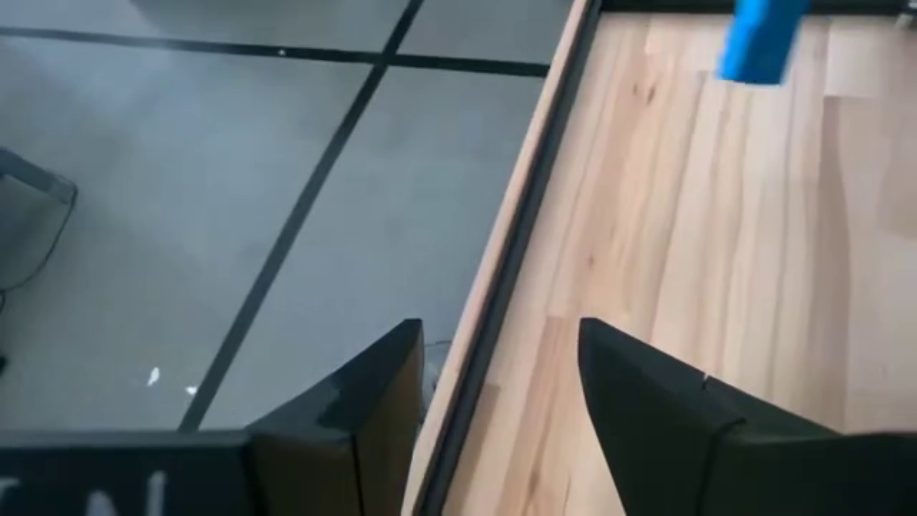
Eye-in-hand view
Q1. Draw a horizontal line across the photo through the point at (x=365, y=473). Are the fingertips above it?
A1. Yes.

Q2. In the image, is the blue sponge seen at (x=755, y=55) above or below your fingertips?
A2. Above.

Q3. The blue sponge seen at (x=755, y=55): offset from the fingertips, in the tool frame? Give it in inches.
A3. Right: 4.9 inches / up: 2.9 inches / forward: 5.4 inches.

